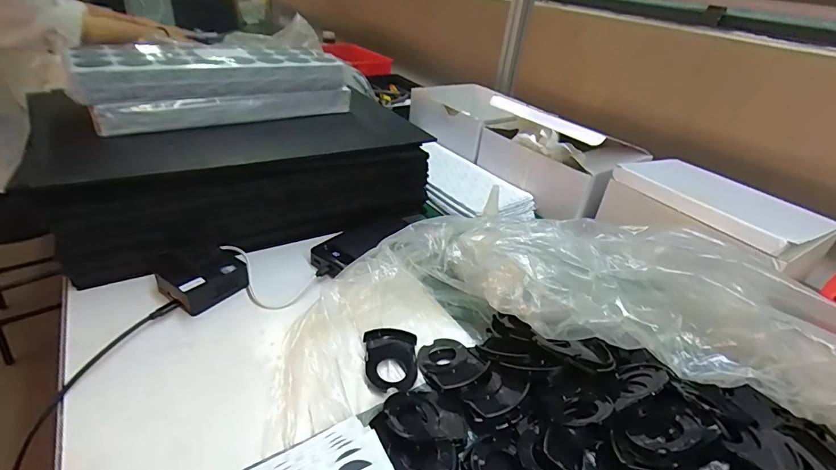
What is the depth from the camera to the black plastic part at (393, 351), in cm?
45.3
